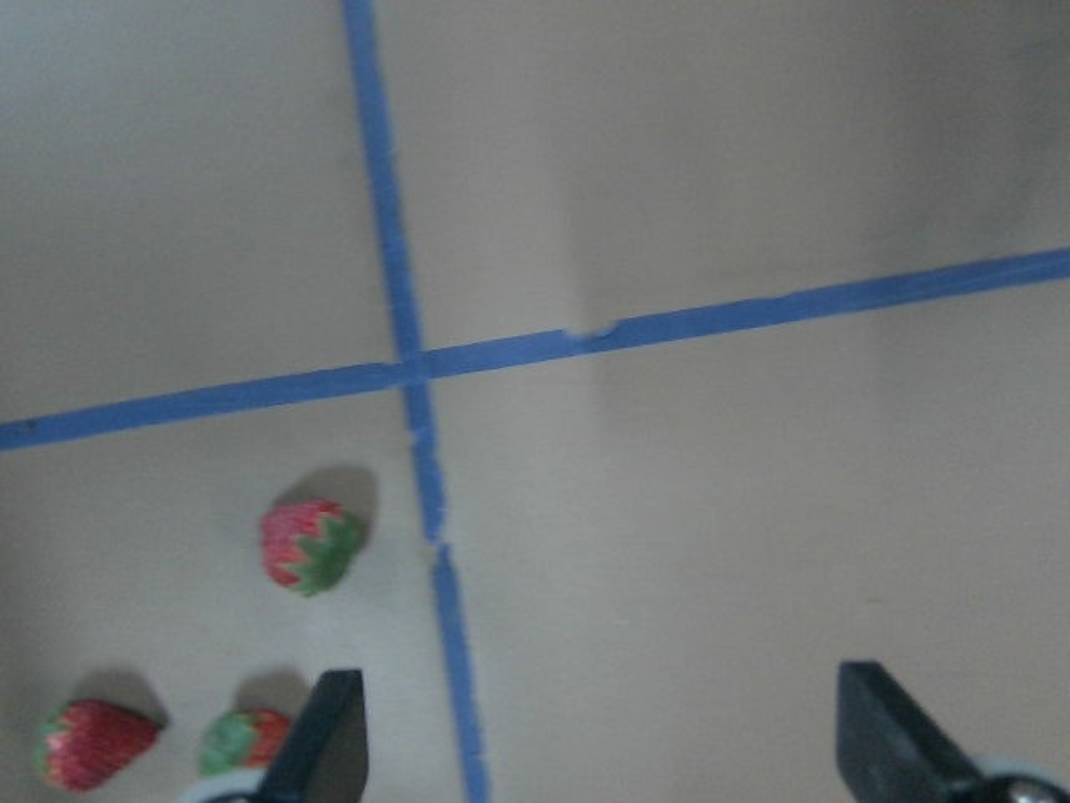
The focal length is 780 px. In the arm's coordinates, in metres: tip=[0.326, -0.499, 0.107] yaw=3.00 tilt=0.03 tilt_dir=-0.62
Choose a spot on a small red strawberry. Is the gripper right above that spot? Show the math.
Small red strawberry: at (91, 736)
Going straight down, the gripper lands at: (584, 538)
Error right in the image: about -0.173 m
Error up in the image: about -0.064 m
Image right, in the arm's axes = (cos(yaw), sin(yaw)) = (cos(3.00), sin(3.00)) = (-0.990, 0.141)
Image up, in the arm's axes = (-sin(yaw), cos(yaw)) = (-0.141, -0.990)
Move = error right * image right + error up * image up = -0.173 * (-0.990, 0.141) + (-0.064) * (-0.141, -0.990) = (0.180, 0.039) m
Goal = tip + move = (0.326, -0.499) + (0.180, 0.039) = (0.506, -0.460) m
Distance to move = sqrt(0.180^2 + 0.039^2) = 0.184 m
Lined up (within 0.02 m)? 0.184 >= 0.02, so no
